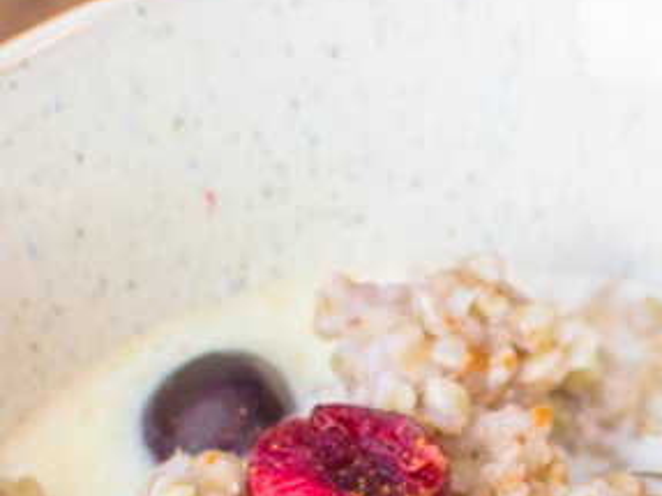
The dark whole cherry at (213,404) has a depth from the camera of 11.4 inches.
